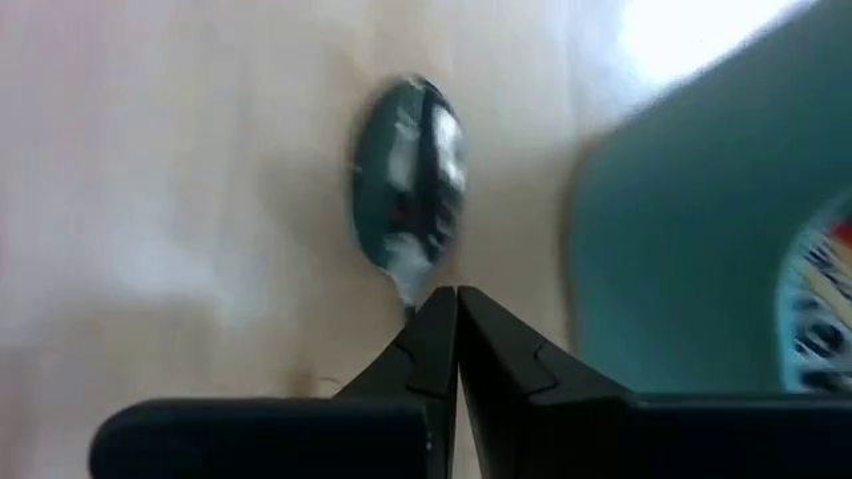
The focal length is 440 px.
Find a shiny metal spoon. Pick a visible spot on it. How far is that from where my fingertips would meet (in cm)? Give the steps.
Where the fingertips would meet: pixel (466, 311), depth ≈ 10.9 cm
Shiny metal spoon: pixel (409, 180), depth ≈ 10.8 cm
Ahead = object depth - fingertip depth = 10.8 - 10.9 = -0.1 cm
Right of the fingertips ≈ -1.4 cm
Down from the fingertips ≈ -3.3 cm
Total distance = √(ahead² + right² + down²) = √((-0.1)² + (-1.4)² + (-3.3)²) = 3.6 cm
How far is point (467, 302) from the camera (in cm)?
9.7
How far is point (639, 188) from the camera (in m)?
0.111
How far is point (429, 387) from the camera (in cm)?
6.1
